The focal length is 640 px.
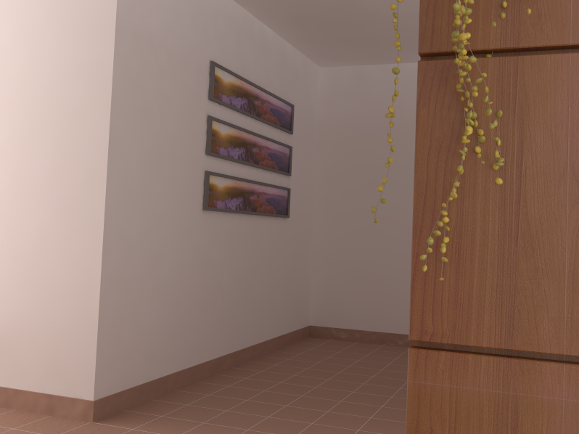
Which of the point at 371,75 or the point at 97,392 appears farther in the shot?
the point at 371,75

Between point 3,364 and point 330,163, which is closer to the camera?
point 3,364

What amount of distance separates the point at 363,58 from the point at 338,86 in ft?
1.35

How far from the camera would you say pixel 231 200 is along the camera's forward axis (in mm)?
4403

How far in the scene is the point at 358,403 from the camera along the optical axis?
11.9ft

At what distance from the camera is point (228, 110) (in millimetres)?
4324

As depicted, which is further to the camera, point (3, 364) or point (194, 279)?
point (194, 279)

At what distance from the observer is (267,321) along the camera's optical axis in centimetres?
504

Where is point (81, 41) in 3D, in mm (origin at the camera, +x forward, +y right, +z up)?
(3275, -1050, 890)

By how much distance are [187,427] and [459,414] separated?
8.11 ft

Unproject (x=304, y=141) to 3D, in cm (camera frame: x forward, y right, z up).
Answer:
(566, 13, 67)

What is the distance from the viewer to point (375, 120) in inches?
227

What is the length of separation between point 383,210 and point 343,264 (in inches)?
24.2

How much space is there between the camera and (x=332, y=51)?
545 cm

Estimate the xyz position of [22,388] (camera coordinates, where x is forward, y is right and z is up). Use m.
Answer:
(3.32, -1.34, -0.86)

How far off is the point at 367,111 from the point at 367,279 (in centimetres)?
152

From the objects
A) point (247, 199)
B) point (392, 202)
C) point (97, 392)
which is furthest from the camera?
point (392, 202)

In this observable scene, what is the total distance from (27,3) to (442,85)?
3141 mm

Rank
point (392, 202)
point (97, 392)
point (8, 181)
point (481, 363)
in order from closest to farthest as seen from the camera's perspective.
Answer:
point (481, 363), point (97, 392), point (8, 181), point (392, 202)

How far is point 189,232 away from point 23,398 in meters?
1.25

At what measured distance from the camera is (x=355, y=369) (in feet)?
14.9

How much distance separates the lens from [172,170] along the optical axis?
12.2 feet

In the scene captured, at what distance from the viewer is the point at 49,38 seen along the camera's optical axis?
11.0 feet
